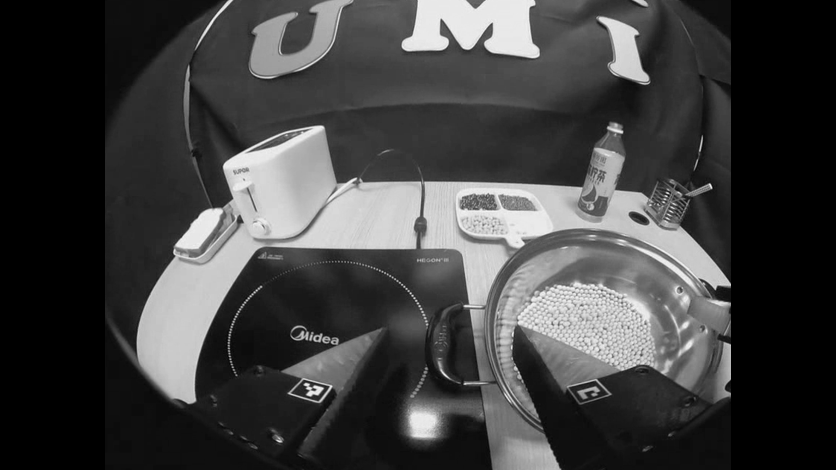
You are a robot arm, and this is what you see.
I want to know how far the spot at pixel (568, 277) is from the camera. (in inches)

9.2 inches

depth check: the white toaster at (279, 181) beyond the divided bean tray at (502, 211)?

No

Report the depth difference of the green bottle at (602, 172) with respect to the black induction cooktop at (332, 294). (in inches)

3.2 inches

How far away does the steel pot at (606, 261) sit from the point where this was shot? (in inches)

8.8 inches

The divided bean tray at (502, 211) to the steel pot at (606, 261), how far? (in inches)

7.4 inches

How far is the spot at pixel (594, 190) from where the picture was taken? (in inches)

13.0 inches

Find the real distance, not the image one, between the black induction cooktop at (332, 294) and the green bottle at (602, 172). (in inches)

17.1 inches

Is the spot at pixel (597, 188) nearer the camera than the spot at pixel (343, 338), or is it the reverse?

The spot at pixel (343, 338)

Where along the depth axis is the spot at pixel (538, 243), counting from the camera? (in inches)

8.6 inches

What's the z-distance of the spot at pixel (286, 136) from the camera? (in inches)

16.1 inches

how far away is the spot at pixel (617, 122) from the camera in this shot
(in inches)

16.8 inches

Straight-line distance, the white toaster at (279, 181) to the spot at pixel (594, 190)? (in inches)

20.2 inches

